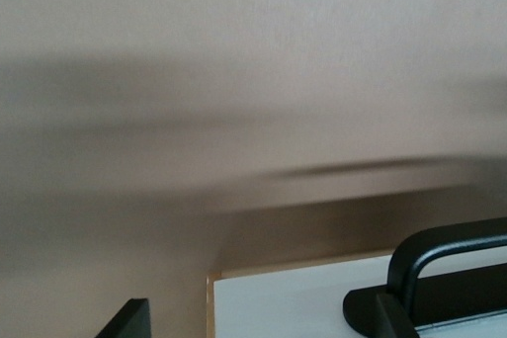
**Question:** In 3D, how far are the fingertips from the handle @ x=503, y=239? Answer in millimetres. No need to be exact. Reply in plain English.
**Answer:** 125 millimeters.

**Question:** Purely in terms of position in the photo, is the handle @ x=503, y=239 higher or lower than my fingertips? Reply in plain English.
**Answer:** The handle @ x=503, y=239 is higher in the photo.

